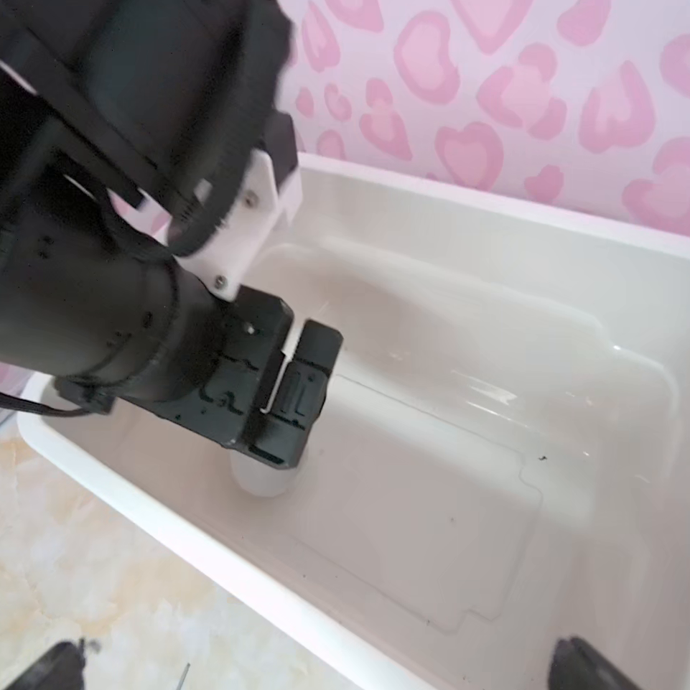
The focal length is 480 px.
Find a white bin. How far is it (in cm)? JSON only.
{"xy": [527, 493], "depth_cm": 35.2}
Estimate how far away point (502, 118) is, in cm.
42.4
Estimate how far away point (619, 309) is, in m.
0.264
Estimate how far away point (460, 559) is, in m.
0.340
